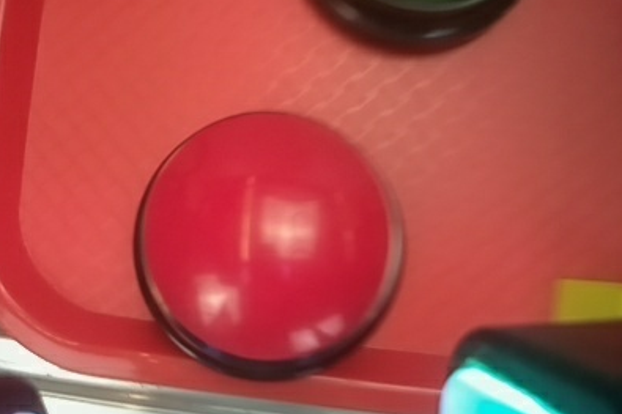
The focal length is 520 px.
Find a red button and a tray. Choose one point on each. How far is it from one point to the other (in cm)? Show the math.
Red button: pixel (266, 240), depth ~ 14.1 cm
Tray: pixel (95, 74), depth ~ 18.2 cm
Difference in the image plane ~ 8.3 cm
Depth difference = 18.2 - 14.1 = 4.1 cm
Total distance = sqrt(difference in the image plane**2 + depth difference**2) = sqrt(8.3**2 + 4.1**2) = 9.3 cm
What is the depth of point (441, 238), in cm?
17.8
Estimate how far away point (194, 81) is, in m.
0.181
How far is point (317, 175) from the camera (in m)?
0.144
